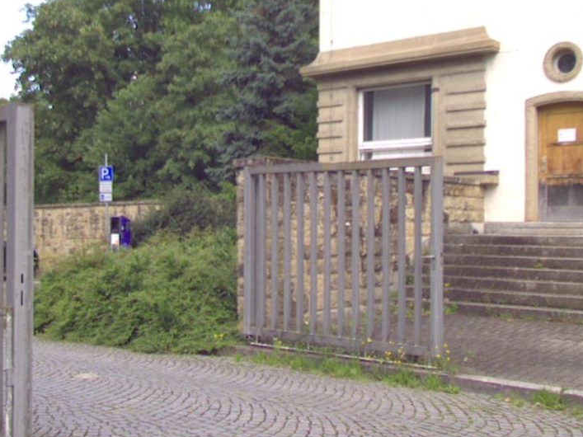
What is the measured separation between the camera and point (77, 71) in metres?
51.0

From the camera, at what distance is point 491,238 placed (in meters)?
14.0

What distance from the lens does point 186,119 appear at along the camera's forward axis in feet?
129

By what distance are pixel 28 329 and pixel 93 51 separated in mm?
43058

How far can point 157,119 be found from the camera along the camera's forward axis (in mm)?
41635

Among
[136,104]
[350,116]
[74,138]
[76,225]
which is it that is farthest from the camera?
[74,138]

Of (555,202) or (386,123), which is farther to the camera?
(386,123)

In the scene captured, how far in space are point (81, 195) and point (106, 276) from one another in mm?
29833

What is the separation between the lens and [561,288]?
12.2 m

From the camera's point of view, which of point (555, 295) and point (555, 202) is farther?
point (555, 202)

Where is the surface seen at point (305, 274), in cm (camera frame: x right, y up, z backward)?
(16, -75, -1129)

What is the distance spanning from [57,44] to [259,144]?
87.2 feet

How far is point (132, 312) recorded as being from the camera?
444 inches

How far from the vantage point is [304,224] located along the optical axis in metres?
11.3

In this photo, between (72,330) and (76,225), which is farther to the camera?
(76,225)

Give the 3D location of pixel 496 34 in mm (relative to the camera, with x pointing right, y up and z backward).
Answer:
(3816, 3386, -15961)

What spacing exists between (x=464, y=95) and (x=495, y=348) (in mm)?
7310

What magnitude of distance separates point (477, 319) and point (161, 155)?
28642 millimetres

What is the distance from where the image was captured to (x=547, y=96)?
1533 centimetres

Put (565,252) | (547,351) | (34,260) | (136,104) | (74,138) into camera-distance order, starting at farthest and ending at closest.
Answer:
(74,138) > (136,104) > (565,252) > (547,351) > (34,260)

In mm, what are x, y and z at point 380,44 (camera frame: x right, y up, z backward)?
(1800, 3518, -17377)

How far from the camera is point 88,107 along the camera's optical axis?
157 ft

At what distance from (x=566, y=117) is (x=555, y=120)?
0.20 meters
